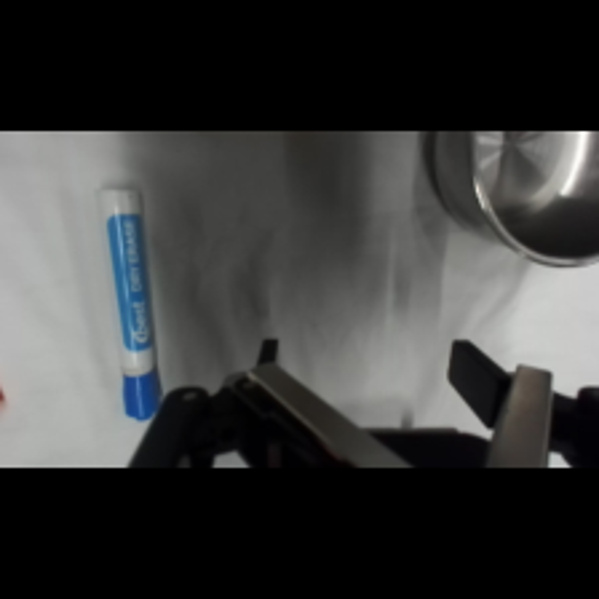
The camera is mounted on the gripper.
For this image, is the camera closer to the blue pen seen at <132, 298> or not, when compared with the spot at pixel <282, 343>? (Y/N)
Y

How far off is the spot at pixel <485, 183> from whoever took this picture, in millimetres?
Roughly 202 mm.

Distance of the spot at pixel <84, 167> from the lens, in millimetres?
Close to 160 mm.

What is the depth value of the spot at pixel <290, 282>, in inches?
Close to 7.7 in.

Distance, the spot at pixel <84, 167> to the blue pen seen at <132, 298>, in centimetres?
I get 6.9 cm.

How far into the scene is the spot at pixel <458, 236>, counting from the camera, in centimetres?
It's about 21.0 cm away.

